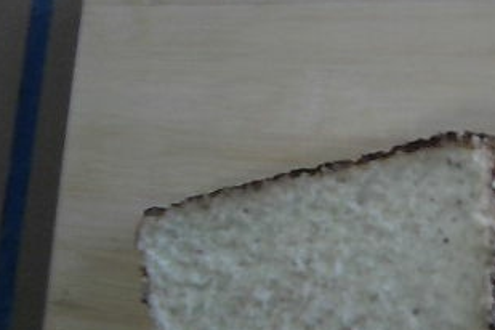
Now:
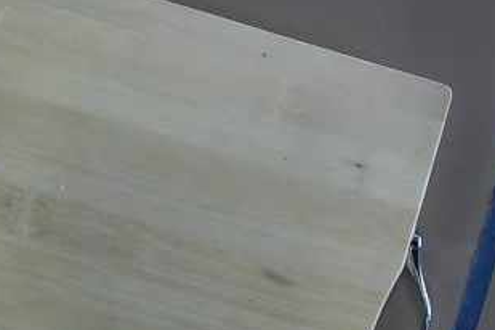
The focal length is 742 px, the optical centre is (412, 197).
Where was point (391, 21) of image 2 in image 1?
out of view
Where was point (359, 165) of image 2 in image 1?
out of view
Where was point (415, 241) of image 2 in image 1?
out of view
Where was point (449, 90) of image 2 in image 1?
out of view
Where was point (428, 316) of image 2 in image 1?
out of view
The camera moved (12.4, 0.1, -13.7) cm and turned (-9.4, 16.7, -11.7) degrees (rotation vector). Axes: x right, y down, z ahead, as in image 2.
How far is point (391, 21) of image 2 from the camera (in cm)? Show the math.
Same point in image 1: out of view, so can't triangulate
Depth ≈ 32.6 cm
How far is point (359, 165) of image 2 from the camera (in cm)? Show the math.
Same point in image 1: out of view, so can't triangulate
Depth ≈ 31.1 cm
